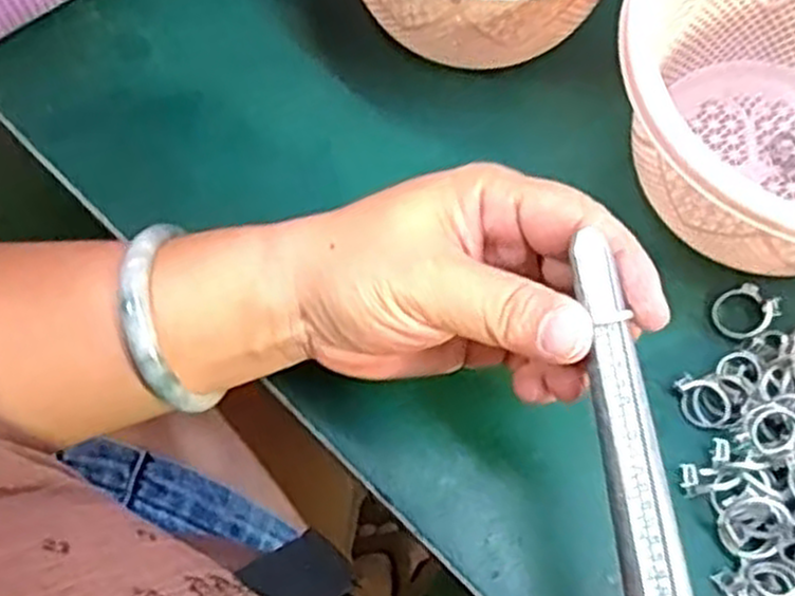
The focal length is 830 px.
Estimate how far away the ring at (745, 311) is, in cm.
34.1
